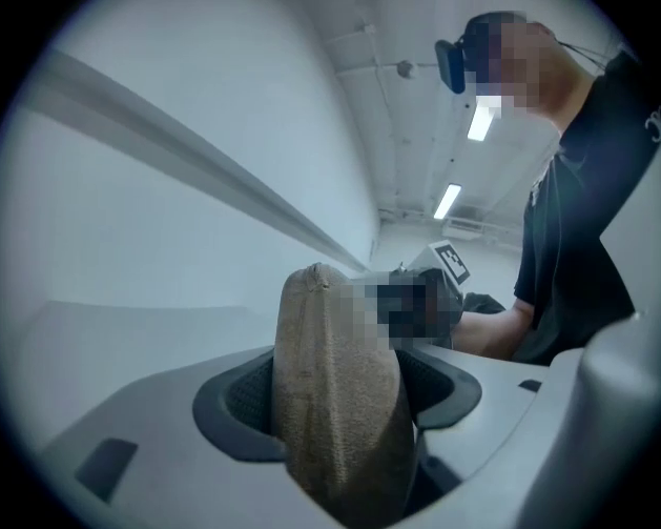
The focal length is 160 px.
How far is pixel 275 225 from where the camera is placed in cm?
118.1

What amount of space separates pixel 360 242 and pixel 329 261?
3.646ft

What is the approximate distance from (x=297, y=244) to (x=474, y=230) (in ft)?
13.93

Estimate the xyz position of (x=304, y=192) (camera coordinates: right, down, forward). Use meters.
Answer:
(-0.209, -0.564, 1.189)

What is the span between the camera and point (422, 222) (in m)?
4.09

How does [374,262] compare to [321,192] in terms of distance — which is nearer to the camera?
[321,192]

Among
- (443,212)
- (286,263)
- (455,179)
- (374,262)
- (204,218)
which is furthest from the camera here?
(374,262)

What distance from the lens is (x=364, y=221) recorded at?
2978 mm

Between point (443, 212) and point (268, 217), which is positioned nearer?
point (268, 217)

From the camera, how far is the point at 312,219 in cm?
137.1

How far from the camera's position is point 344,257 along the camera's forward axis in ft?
8.61

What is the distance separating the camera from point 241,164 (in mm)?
671

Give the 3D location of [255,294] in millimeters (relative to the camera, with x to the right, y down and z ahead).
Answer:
(-555, 226, 1118)

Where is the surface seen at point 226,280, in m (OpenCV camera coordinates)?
(-0.638, 0.096, 0.883)

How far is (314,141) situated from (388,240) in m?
3.94

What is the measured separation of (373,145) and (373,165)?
47.6 cm

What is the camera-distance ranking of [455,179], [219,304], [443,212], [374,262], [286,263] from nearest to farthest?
[219,304], [286,263], [455,179], [443,212], [374,262]

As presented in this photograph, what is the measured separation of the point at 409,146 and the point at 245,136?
252.2 centimetres

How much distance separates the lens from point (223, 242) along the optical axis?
82.7 cm

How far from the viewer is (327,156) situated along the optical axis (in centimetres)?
138.4

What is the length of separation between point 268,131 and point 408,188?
3.21 meters

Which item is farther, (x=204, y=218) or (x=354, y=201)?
(x=354, y=201)

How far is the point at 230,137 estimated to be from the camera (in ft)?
1.88
